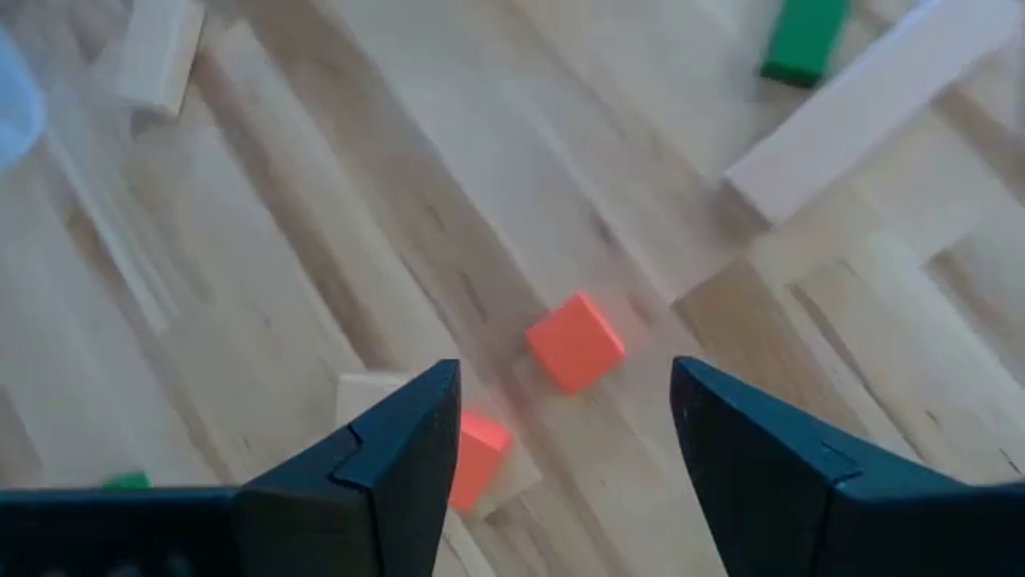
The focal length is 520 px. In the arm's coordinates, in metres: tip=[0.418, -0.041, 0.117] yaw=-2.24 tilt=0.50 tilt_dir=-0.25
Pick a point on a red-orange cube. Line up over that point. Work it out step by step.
Red-orange cube: pixel (574, 342)
Spot straight below the gripper: (603, 359)
Error right in the image ≈ -0.011 m
Error up in the image ≈ 0.007 m
Image right, in the arm's axes = (cos(yaw), sin(yaw)) = (cos(-2.24), sin(-2.24)) = (-0.620, -0.784)
Image up, in the arm's axes = (-sin(yaw), cos(yaw)) = (0.784, -0.620)
Move = error right × image right + error up × image up = -0.011 × (-0.620, -0.784) + 0.007 × (0.784, -0.620) = (0.012, 0.004) m
Goal = tip + move = (0.418, -0.041) + (0.012, 0.004) = (0.430, -0.037) m
Length of the move = √(0.012² + 0.004²) = 0.013 m
Lined up before the move (within 0.02 m)? 0.013 < 0.02, so yes
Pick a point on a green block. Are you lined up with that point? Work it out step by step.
Green block: pixel (809, 24)
Spot straight below the gripper: (603, 359)
Error right in the image ≈ 0.084 m
Error up in the image ≈ 0.135 m
Image right, in the arm's axes = (cos(yaw), sin(yaw)) = (cos(-2.24), sin(-2.24)) = (-0.620, -0.784)
Image up, in the arm's axes = (-sin(yaw), cos(yaw)) = (0.784, -0.620)
Move = error right × image right + error up × image up = 0.084 × (-0.620, -0.784) + 0.135 × (0.784, -0.620) = (0.054, -0.150) m
Goal = tip + move = (0.418, -0.041) + (0.054, -0.150) = (0.472, -0.191) m
Length of the move = √(0.054² + (-0.150)²) = 0.159 m
Lined up (within 0.02 m)? 0.159 ≥ 0.02, so no
